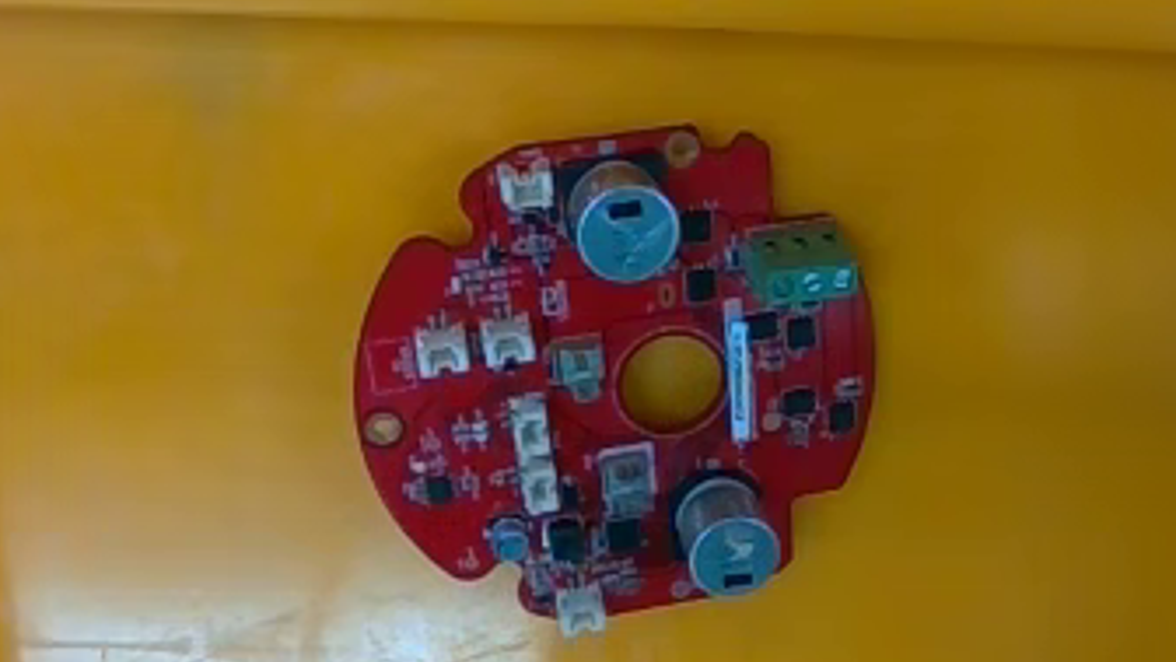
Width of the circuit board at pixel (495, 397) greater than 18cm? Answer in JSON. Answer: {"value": false}
